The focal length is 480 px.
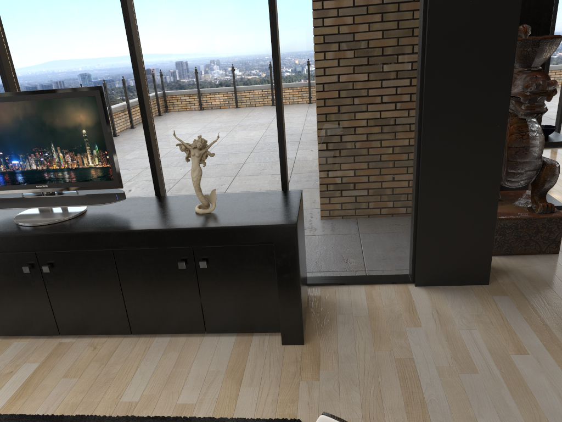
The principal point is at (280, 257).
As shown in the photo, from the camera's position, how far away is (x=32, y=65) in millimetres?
3038

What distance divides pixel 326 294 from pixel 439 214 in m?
0.90

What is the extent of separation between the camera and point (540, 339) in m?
2.67

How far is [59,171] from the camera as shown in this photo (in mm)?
2795

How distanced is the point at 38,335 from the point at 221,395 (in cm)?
137

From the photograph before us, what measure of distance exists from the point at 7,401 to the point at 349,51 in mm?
2687

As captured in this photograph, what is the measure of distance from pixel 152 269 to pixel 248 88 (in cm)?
125

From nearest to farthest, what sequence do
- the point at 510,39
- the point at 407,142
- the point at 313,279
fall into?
1. the point at 510,39
2. the point at 407,142
3. the point at 313,279

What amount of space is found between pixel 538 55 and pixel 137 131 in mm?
2738

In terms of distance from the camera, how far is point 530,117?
339cm

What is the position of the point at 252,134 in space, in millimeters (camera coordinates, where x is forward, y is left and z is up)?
(3097, 184, 786)

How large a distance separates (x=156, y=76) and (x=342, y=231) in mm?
1548

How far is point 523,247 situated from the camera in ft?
11.9

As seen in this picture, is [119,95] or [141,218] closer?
[141,218]

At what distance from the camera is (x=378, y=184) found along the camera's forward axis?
3.16 metres

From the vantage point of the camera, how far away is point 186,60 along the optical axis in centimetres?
295

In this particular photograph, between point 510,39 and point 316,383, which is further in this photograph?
point 510,39

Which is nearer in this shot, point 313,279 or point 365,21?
point 365,21

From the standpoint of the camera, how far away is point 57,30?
294cm

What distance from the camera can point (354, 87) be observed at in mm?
2930

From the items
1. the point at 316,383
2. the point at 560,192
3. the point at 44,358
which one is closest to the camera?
the point at 316,383

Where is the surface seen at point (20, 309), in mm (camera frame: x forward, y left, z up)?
(2949, 1585, -314)

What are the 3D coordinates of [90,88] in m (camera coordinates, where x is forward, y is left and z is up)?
(2.59, 1.02, 0.90)
